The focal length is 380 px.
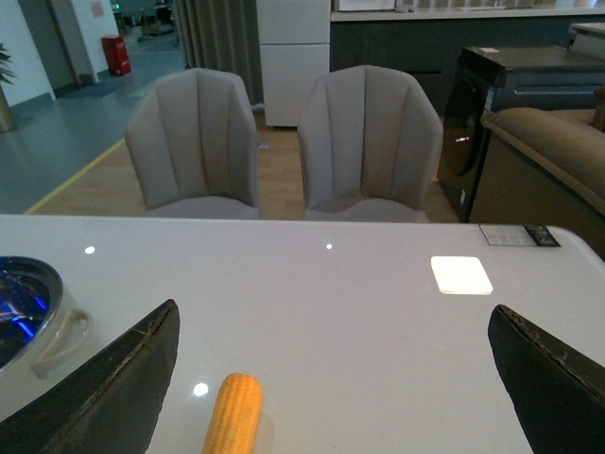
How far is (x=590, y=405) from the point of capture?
7.0cm

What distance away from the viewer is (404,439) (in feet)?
1.364

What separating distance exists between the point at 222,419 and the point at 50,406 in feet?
1.161

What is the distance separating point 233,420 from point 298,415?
0.302ft

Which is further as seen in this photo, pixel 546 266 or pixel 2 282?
pixel 546 266

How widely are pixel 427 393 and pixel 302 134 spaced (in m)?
0.856

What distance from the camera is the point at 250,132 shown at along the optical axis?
1182 mm

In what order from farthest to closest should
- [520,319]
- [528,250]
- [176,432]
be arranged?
[528,250], [176,432], [520,319]

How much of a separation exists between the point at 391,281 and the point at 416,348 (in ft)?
0.490

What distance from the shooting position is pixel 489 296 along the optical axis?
0.619m

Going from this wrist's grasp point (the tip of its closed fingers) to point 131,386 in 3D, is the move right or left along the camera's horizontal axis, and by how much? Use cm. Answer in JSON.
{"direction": "left", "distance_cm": 4.3}

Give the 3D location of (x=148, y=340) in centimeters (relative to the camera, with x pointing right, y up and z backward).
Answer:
(-3.4, -2.4, -8.3)

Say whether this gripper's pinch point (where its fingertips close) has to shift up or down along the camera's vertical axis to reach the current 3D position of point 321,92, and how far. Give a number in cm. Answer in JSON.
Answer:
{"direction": "up", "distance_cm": 44.4}

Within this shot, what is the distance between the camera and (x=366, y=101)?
3.787 feet

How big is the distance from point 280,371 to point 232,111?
89.4 cm

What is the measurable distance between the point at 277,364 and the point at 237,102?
2.896 ft

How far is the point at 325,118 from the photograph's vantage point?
116.0 cm

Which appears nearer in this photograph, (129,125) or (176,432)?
(176,432)

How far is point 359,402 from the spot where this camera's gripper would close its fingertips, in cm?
40.4

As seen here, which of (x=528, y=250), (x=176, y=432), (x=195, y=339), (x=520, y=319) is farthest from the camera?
(x=528, y=250)

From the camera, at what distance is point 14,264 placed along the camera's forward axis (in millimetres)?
466

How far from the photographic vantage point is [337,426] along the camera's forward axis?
0.427 m

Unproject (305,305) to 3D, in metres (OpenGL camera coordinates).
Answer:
(0.005, -0.118, -0.607)

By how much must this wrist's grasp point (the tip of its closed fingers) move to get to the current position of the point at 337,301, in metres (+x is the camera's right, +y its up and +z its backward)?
(0.049, -0.091, -0.515)

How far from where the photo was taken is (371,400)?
0.457m

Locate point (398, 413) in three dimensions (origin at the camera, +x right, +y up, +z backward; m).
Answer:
(0.113, -0.215, -0.442)

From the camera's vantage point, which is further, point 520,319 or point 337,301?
point 337,301
